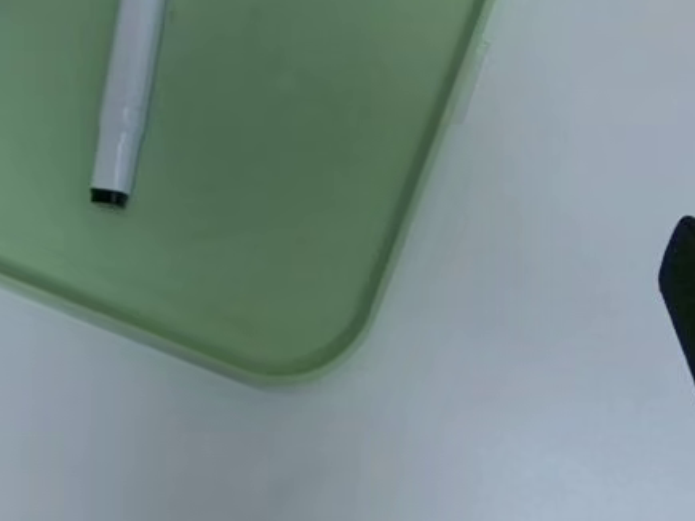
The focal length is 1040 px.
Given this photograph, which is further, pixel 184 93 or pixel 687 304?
pixel 184 93

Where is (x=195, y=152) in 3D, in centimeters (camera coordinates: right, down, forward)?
(-5.6, -3.9, 37.5)

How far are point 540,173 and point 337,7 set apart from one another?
3.63 inches

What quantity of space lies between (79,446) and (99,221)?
8.3cm

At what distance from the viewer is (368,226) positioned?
36.8cm

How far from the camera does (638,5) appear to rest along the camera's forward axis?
375mm

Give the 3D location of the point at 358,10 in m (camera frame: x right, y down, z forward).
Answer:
(0.002, -0.089, 0.378)

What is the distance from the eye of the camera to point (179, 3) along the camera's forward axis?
1.256ft

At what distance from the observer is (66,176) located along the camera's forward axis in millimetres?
377

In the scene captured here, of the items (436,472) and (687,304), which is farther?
(436,472)

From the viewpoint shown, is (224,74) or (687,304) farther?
(224,74)

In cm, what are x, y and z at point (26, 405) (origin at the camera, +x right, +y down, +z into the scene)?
(-11.9, 5.4, 36.9)

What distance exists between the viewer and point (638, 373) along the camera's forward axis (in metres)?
0.358

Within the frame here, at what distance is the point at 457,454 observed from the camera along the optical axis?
358mm

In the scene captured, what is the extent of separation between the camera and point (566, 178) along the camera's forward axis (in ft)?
1.209

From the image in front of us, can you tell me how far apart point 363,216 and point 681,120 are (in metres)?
0.109

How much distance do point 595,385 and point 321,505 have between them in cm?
9.9

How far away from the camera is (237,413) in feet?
1.195

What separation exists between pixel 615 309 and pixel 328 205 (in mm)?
101

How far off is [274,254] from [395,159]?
2.11 inches

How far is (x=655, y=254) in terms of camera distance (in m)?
0.363
